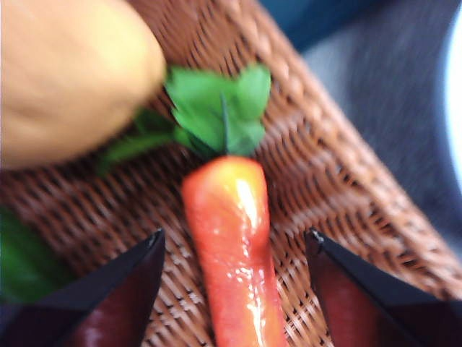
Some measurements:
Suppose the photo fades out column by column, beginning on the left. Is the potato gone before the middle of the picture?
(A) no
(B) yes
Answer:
B
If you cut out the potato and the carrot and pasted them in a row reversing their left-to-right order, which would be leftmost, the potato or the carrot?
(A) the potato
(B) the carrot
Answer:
B
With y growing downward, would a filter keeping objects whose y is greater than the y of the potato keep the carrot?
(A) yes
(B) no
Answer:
A
